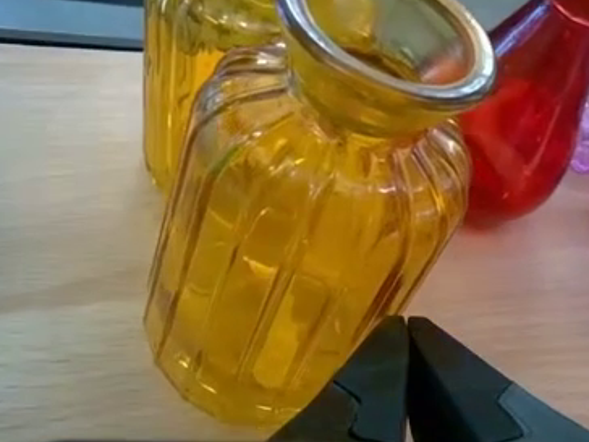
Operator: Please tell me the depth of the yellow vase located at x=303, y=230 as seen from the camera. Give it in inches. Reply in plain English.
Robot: From the viewpoint of this photo, the yellow vase located at x=303, y=230 is 3.9 in away.
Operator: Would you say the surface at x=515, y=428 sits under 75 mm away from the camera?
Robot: Yes
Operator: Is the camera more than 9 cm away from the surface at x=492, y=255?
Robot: Yes
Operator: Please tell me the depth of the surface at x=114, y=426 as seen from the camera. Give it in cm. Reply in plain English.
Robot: The surface at x=114, y=426 appears at a camera distance of 14.1 cm.
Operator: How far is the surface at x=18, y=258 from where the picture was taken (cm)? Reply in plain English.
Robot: Seen from the camera, the surface at x=18, y=258 lies at a depth of 16.2 cm.
